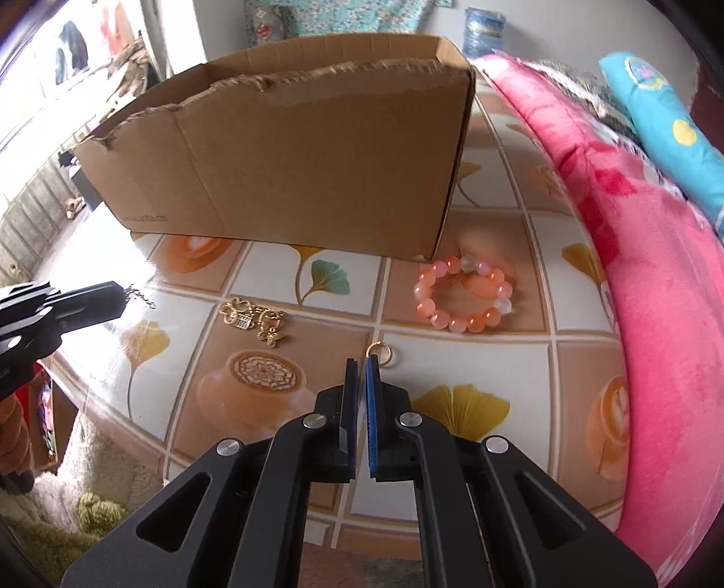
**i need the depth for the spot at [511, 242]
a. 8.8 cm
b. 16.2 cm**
b

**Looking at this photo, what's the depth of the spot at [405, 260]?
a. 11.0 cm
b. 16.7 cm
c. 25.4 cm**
b

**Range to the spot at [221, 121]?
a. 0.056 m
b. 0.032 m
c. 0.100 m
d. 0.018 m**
c

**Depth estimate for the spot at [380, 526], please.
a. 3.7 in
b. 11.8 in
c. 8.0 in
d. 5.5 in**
a

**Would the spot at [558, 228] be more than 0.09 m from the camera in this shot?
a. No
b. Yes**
b

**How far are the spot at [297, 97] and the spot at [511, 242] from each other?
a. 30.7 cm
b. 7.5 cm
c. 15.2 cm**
c

